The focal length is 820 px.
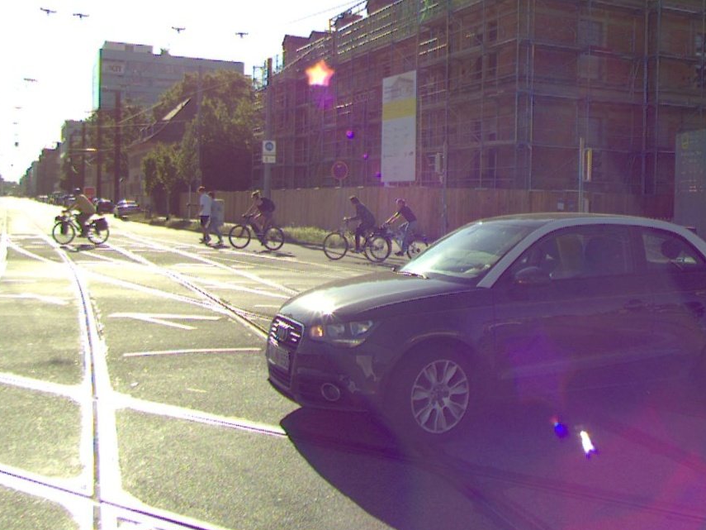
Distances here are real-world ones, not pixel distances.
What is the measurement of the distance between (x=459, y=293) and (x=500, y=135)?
101ft

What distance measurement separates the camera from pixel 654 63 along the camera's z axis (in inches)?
1402

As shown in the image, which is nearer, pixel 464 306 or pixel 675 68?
pixel 464 306

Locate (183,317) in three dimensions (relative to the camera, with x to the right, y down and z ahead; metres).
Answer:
(-1.99, 0.59, 10.00)

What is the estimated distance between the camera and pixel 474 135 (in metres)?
37.3

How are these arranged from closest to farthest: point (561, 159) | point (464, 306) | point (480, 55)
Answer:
point (464, 306) < point (561, 159) < point (480, 55)

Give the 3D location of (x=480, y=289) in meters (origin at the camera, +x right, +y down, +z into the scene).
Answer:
(0.83, 0.15, 5.27)

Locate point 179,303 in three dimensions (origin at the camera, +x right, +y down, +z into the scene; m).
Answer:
(-2.32, 0.48, 11.35)

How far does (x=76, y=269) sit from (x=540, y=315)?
13.2 meters

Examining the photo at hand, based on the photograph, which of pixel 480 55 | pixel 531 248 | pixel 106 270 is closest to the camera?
pixel 531 248

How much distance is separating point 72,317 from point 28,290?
9.44 feet

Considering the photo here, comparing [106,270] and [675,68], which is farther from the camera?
[675,68]

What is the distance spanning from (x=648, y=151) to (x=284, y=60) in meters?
30.9

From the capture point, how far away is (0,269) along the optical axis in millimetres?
15749

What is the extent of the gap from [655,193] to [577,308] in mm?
28163

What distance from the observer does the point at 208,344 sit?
8.25 metres

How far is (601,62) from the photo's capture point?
115 feet

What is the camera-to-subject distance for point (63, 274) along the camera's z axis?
15278 millimetres

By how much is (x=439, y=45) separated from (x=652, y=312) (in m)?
37.6

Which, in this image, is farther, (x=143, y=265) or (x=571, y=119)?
(x=571, y=119)

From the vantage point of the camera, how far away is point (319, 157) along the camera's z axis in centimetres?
5405

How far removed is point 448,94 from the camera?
40.4 meters

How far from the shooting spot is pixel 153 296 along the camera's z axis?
39.3 ft
